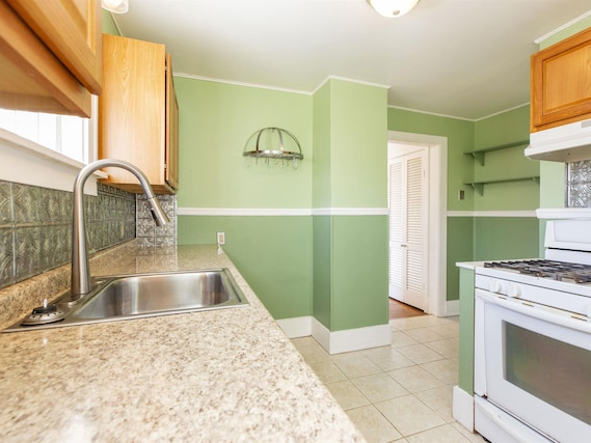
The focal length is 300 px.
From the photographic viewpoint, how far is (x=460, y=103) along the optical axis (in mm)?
3159

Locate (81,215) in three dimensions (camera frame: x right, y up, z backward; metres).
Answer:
(-0.63, 0.02, -0.91)

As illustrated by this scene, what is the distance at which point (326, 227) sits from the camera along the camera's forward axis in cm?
271

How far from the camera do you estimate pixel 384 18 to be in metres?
1.86

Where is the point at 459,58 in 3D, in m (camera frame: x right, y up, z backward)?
(1.30, 1.29, -2.30)

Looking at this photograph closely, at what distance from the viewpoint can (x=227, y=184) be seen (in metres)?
2.80

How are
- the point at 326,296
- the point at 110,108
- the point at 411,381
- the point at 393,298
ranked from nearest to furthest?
the point at 110,108, the point at 411,381, the point at 326,296, the point at 393,298

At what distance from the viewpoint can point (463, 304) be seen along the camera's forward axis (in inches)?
65.6

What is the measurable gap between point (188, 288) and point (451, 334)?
271cm

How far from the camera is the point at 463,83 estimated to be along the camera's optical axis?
2712 mm

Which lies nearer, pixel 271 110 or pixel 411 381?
pixel 411 381

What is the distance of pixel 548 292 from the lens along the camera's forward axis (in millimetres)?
1222

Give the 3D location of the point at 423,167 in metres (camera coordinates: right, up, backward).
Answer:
(1.60, 0.67, -3.64)

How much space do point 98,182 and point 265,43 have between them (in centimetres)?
147

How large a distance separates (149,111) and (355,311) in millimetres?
2225

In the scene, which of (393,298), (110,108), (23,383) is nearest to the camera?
(23,383)

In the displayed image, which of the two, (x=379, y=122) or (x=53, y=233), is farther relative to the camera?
(x=379, y=122)

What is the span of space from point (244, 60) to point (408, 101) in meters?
1.79

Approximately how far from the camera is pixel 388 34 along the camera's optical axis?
2.02 m

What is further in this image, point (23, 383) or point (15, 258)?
point (15, 258)

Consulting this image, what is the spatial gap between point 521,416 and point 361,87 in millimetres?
2591

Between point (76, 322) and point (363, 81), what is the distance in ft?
9.04

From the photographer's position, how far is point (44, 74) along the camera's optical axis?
428 mm
